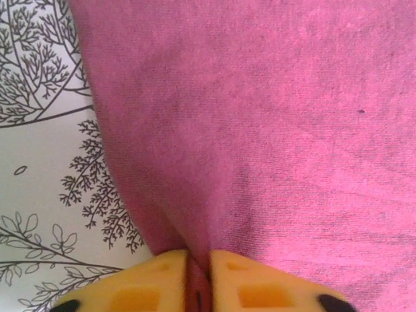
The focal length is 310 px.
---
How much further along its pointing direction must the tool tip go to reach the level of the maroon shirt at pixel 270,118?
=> Around 0.013 m forward.
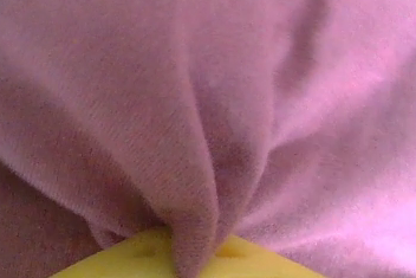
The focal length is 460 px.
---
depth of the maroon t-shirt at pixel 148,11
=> The maroon t-shirt at pixel 148,11 sits about 0.097 m away.
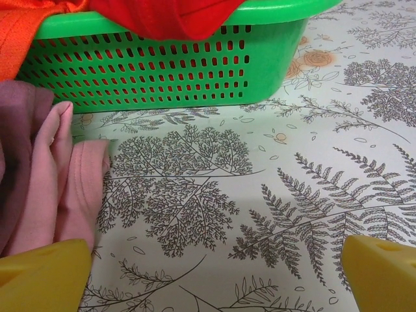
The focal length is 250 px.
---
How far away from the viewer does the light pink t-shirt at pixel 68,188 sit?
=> It's 0.159 m away.
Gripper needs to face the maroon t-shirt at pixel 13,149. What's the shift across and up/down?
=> Correction is 0.107 m to the left and 0.016 m up.
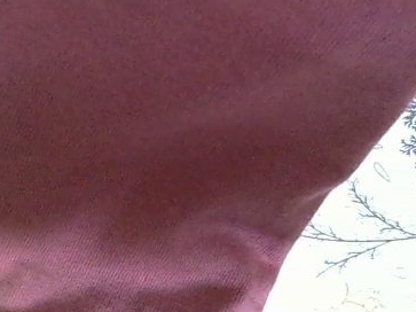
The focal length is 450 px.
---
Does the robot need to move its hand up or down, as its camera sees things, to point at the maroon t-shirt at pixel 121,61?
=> Shift up.
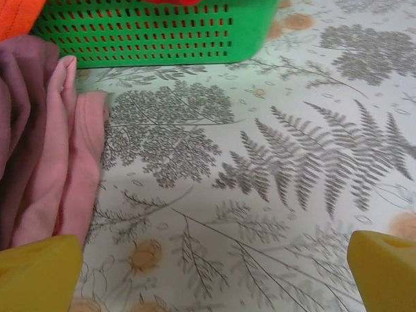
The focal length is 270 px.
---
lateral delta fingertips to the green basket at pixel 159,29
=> Just about 0.042 m to the left.
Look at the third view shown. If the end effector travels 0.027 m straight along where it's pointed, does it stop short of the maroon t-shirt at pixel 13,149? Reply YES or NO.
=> YES.
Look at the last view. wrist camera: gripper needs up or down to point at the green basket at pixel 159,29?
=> Up.
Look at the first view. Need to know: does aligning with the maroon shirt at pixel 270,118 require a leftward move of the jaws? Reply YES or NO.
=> NO.
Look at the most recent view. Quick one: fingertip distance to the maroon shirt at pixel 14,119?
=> 0.138 m away.
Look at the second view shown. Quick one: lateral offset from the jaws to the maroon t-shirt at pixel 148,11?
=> About 0.008 m to the left.
